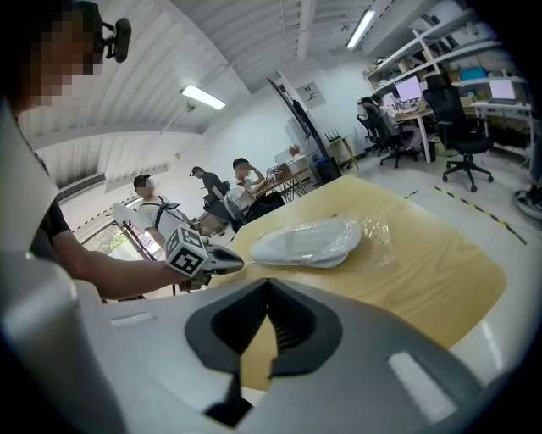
Operator: What's the depth to pixel <173, 122>?
Robot: 2.11 m
Operator: Nearer to camera: pixel <306, 263>, or pixel <218, 119>?
Robot: pixel <306, 263>
Operator: Tell me how far into the scene pixel <261, 130> sits, measured from the camera.
Robot: 2.93 m
Operator: dist pixel <237, 190> to pixel <261, 130>?
Robot: 2.25 m
Operator: Distance from camera to pixel <308, 106>: does it exceed 5.4 m? Write 1 for yes and 0 for no.
Robot: 0
Operator: Could you estimate how far pixel <244, 165> is from the camera?
Robot: 1.64 m
Operator: Report the depth value at pixel <237, 190>.
Robot: 1.66 m
